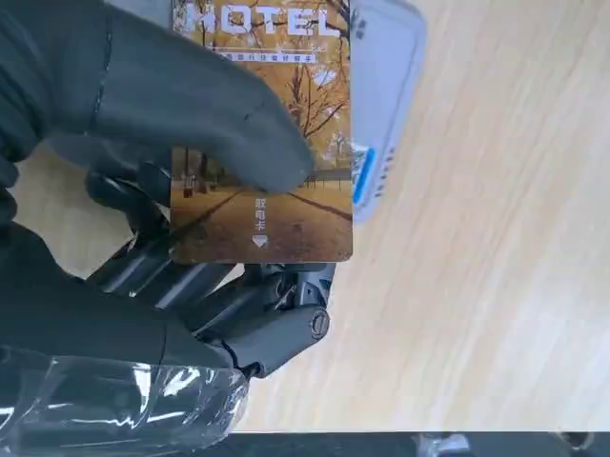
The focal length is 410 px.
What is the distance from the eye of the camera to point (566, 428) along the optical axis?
303 millimetres

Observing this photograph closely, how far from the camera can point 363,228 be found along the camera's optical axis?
7.32 inches

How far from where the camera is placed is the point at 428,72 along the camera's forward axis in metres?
0.17

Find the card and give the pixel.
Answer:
(297, 224)

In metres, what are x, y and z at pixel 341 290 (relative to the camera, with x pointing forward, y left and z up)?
(0.192, -0.017, -0.029)

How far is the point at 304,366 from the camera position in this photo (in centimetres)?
19.8

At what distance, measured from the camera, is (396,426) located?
0.23 meters

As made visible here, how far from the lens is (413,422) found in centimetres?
23.9

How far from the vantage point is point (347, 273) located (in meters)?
0.19

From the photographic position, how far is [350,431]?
0.731 ft

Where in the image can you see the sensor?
(384, 86)
